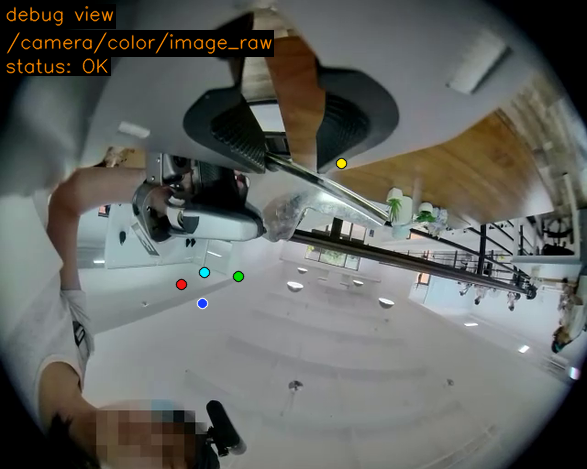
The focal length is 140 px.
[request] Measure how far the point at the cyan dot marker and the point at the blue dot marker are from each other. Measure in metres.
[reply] The distance of the point at the cyan dot marker from the point at the blue dot marker is about 1.90 m.
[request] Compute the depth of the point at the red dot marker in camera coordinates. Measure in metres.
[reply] The point at the red dot marker sits 2.84 m from the camera.
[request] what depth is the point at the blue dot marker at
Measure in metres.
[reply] Measured from the camera, the point at the blue dot marker is 1.90 m away.
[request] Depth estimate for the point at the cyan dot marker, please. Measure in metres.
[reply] The point at the cyan dot marker appears at a camera distance of 3.49 m.
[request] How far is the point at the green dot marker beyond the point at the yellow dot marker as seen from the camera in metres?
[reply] The point at the green dot marker is farther from the camera than the point at the yellow dot marker by 3.32 m.
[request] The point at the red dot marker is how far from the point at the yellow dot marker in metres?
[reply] The point at the red dot marker lies at a distance from the point at the yellow dot marker of about 4.12 m.
